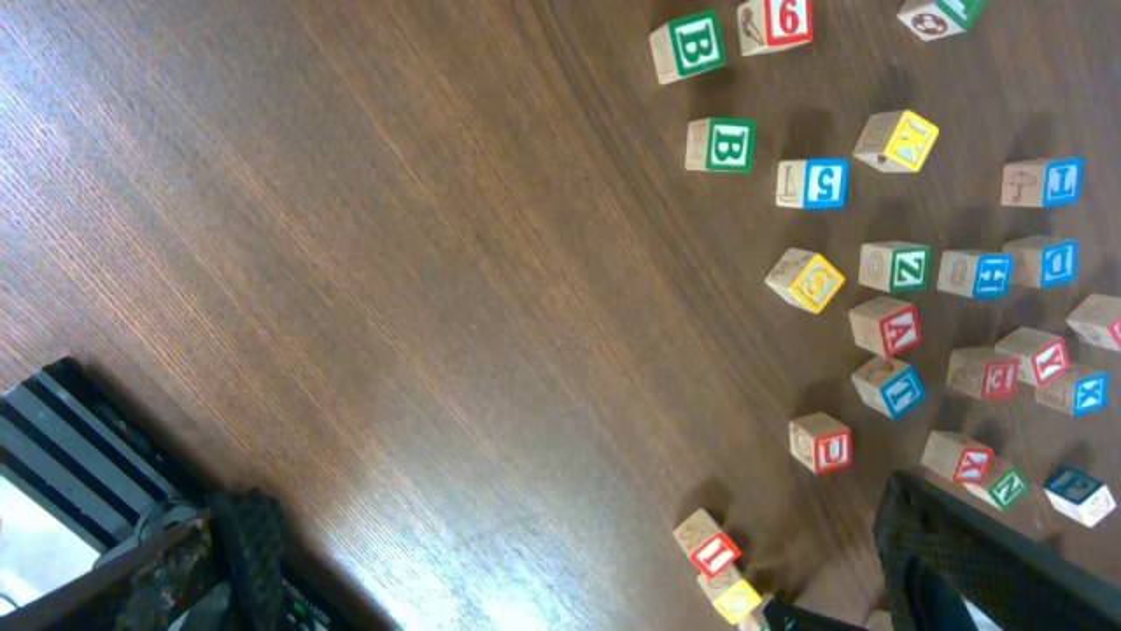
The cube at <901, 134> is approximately 4.3 cm in width.
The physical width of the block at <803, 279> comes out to 4.0 cm.
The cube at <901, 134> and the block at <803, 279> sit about 11.0 cm from each other.
